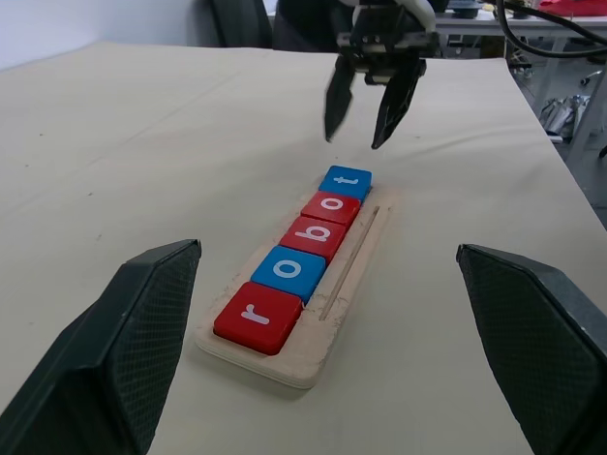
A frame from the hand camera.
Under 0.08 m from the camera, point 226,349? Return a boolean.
False
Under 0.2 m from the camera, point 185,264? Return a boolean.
True
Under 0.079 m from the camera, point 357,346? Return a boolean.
False
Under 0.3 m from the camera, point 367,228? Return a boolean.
True
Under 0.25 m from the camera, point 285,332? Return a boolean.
True
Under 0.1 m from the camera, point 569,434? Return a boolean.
True
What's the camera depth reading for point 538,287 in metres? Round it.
Around 0.07 m
